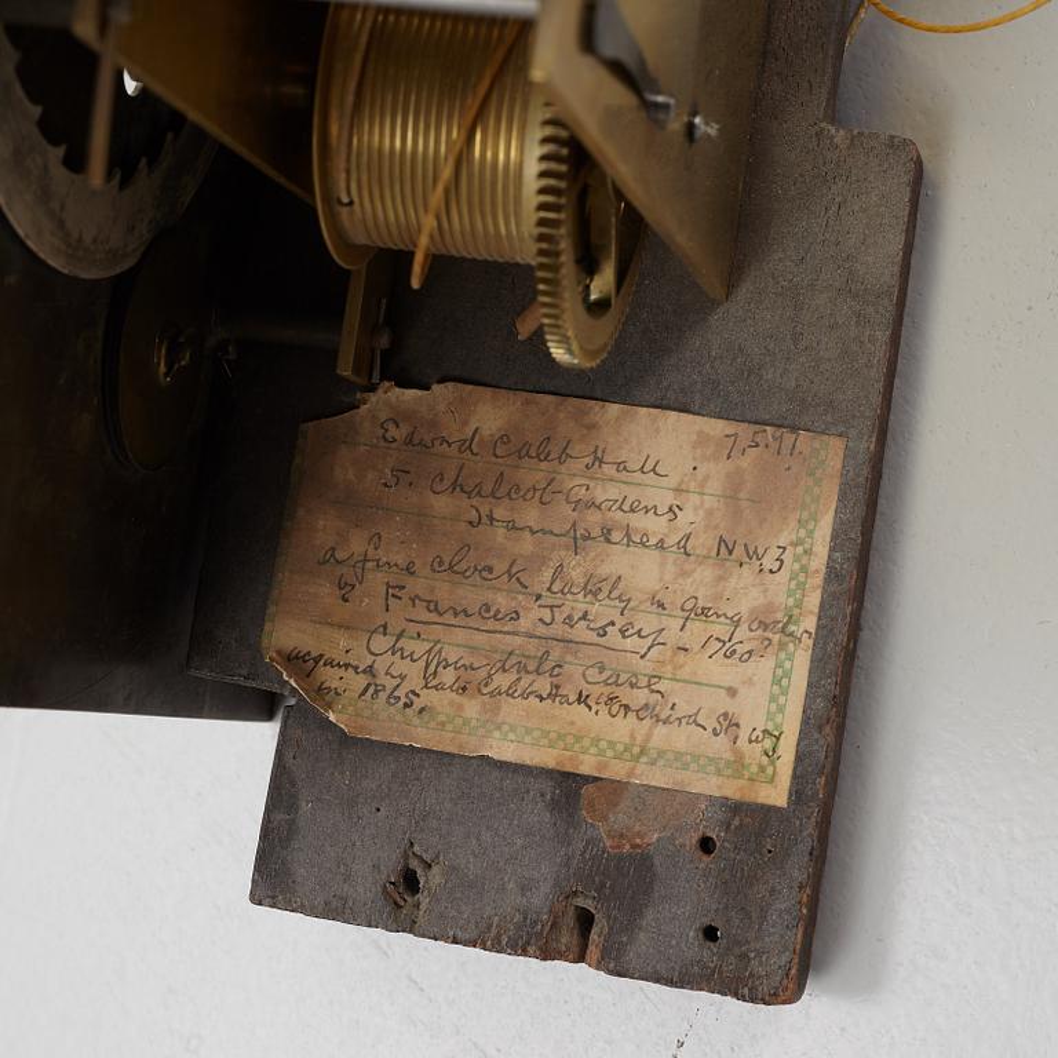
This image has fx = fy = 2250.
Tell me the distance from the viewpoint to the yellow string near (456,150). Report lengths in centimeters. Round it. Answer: 42 cm
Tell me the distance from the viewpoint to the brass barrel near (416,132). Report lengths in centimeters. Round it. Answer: 43 cm
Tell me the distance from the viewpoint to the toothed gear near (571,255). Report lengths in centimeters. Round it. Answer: 43 cm
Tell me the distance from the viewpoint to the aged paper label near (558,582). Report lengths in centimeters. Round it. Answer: 49 cm
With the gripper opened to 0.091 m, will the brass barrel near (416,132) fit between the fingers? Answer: yes
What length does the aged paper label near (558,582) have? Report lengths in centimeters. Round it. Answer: 12 cm
